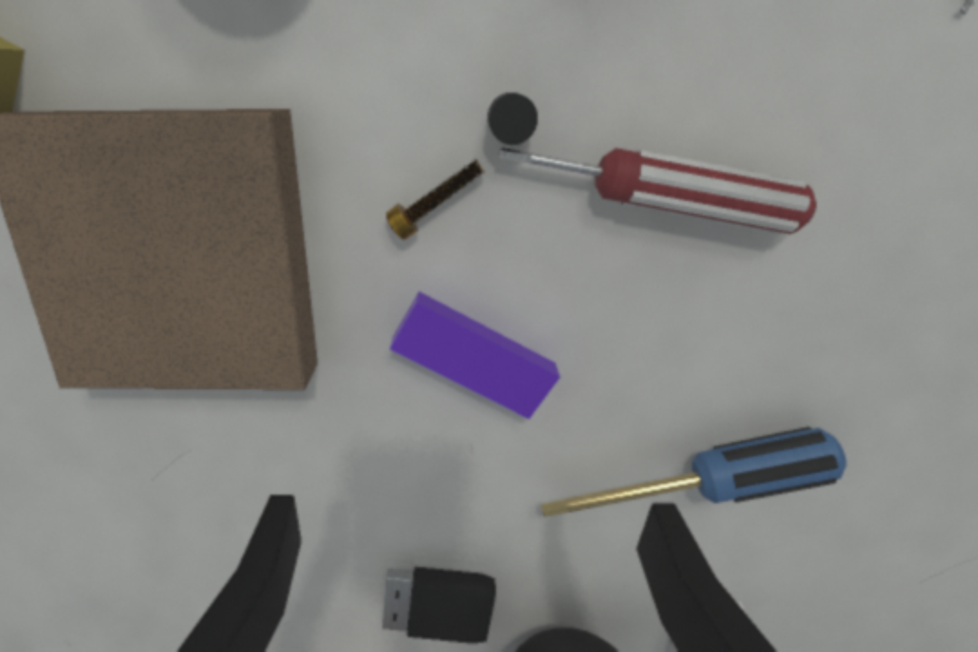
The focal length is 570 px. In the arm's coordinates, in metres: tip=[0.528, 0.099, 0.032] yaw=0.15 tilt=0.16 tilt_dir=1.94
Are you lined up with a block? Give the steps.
Block: at (473, 355)
Where the gripper would land: (466, 350)
Error right in the image ≈ 0.003 m
Error up in the image ≈ -0.001 m
Image right, in the arm's axes = (cos(yaw), sin(yaw)) = (cos(0.15), sin(0.15)) = (0.989, 0.149)
Image up, in the arm's axes = (-sin(yaw), cos(yaw)) = (-0.149, 0.989)
Move = error right · image right + error up · image up = 0.003 · (0.989, 0.149) + (-0.001) · (-0.149, 0.989) = (0.003, -0.001) m
Goal = tip + move = (0.528, 0.099) + (0.003, -0.001) = (0.531, 0.098) m
Distance to move = √(0.003² + (-0.001)²) = 0.003 m
Lined up (within 0.02 m)? 0.003 < 0.02, so yes
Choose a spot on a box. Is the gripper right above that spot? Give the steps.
Box: at (160, 245)
Where the gripper would land: (466, 350)
Error right in the image ≈ -0.099 m
Error up in the image ≈ 0.038 m
Image right, in the arm's axes = (cos(yaw), sin(yaw)) = (cos(0.15), sin(0.15)) = (0.989, 0.149)
Image up, in the arm's axes = (-sin(yaw), cos(yaw)) = (-0.149, 0.989)
Move = error right · image right + error up · image up = -0.099 · (0.989, 0.149) + 0.038 · (-0.149, 0.989) = (-0.104, 0.023) m
Goal = tip + move = (0.528, 0.099) + (-0.104, 0.023) = (0.424, 0.122) m
Distance to move = √((-0.104)² + 0.023²) = 0.107 m
Lined up (within 0.02 m)? 0.107 ≥ 0.02, so no
